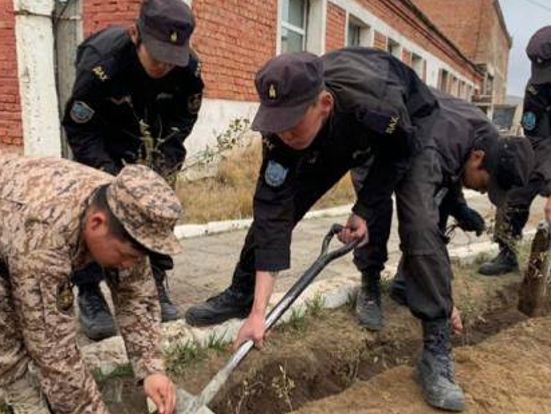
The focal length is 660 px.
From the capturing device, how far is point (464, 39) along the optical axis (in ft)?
114

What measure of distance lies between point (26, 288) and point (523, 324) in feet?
9.87

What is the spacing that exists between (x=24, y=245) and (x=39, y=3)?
4128 mm

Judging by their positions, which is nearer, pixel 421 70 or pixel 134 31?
pixel 134 31

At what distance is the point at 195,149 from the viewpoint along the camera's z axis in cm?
769

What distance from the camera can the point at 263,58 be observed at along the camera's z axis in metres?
9.29

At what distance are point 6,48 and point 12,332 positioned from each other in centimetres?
639

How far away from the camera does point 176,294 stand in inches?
153

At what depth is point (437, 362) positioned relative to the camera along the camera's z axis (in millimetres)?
2978

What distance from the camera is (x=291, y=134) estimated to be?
8.51 ft

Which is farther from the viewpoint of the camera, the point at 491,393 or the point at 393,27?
the point at 393,27

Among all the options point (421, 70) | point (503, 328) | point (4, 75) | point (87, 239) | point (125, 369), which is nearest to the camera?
point (87, 239)

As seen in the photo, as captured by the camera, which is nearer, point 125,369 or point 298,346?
point 125,369

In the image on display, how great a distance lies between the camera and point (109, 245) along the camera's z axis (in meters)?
1.99

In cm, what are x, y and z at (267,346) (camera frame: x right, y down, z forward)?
(-4, 69, 327)

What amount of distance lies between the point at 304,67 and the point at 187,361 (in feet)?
4.66

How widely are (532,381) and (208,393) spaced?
5.35 feet

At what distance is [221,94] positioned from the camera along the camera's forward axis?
8.30m

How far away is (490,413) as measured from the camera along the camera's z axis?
2.81 metres

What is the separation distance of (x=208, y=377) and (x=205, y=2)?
223 inches

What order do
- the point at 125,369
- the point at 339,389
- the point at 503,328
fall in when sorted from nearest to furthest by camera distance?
the point at 125,369, the point at 339,389, the point at 503,328

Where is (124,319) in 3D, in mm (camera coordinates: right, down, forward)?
(-541, 402, 2365)

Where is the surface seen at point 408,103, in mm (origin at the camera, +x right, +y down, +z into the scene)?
(613, -477, 3065)
